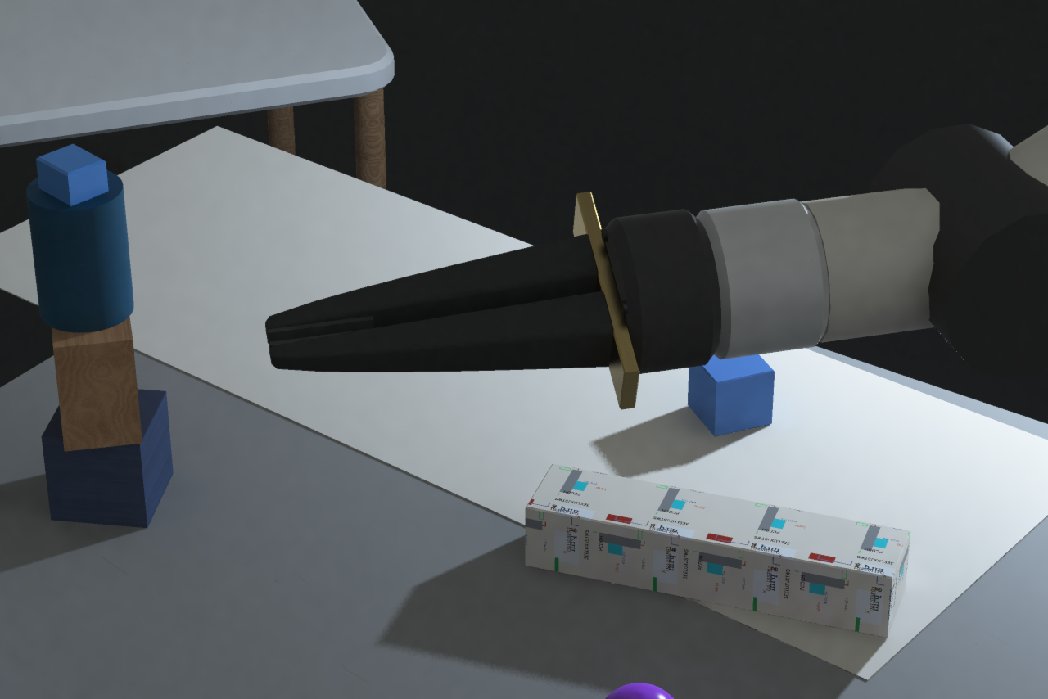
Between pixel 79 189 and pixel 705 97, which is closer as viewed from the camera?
pixel 79 189

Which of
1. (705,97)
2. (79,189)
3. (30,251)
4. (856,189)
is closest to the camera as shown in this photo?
(79,189)

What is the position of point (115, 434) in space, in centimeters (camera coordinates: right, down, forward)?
(-21.5, 4.5, 137.8)

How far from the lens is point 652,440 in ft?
4.866

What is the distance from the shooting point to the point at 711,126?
3.327 meters

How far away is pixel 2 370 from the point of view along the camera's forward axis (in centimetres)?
282.0

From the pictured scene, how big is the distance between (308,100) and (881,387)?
97.7 centimetres

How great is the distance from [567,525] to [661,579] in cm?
5.6

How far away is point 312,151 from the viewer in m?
3.270

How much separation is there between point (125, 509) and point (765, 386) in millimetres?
364

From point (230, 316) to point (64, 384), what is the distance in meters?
0.257

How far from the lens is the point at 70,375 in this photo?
135.5 centimetres

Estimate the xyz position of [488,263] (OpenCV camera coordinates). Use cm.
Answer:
(-1.3, -3.2, 97.6)

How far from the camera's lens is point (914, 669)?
130.4cm

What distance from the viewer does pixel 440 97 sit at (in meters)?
3.401

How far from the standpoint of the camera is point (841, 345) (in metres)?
2.860
